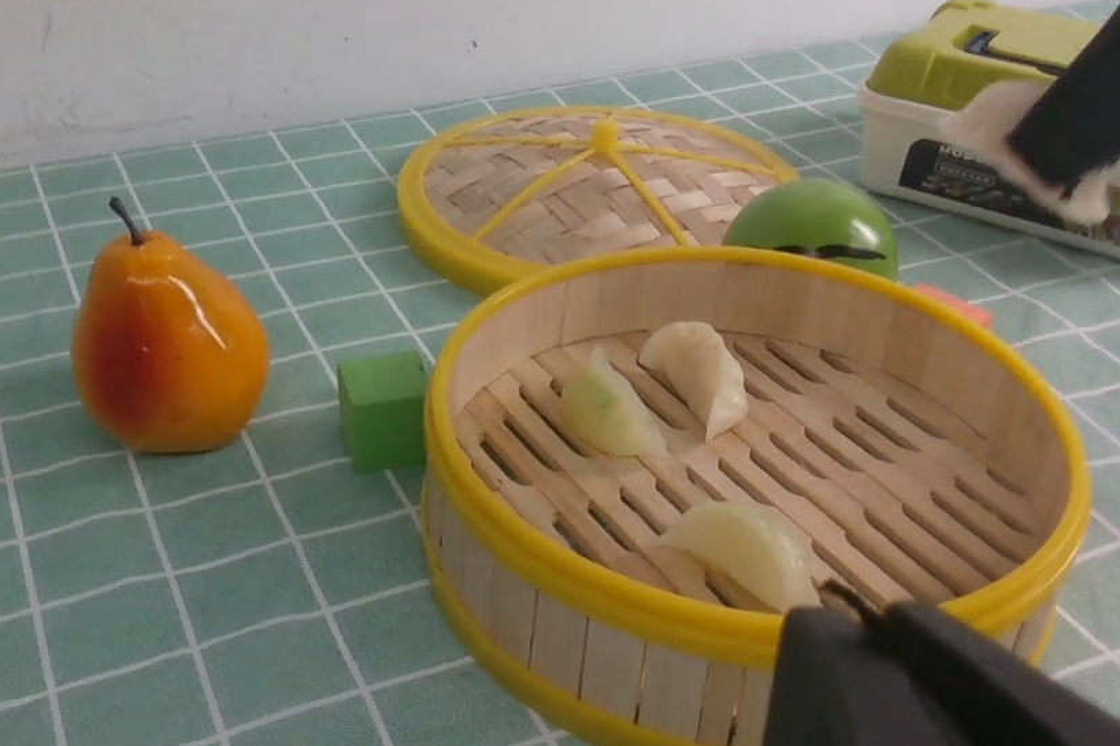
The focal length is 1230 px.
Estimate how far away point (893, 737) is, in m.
0.093
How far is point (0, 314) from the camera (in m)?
0.599
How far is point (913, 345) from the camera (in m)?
0.477
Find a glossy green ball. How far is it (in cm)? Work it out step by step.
Pixel: (812, 233)
Edge pixels: (745, 205), (894, 236)
Span in the image = √((894 − 745)² + (236 − 205)²) = 152 px
Physical span ≈ 6.4 cm
Distance = focal length × physical span / span in the image = 1230 × 6.4 / 152 = 51.8 cm
